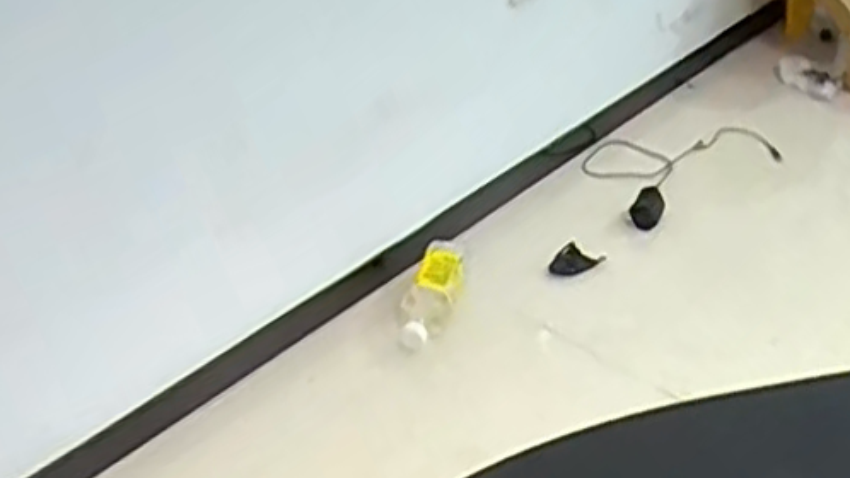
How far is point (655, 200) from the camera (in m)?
1.55
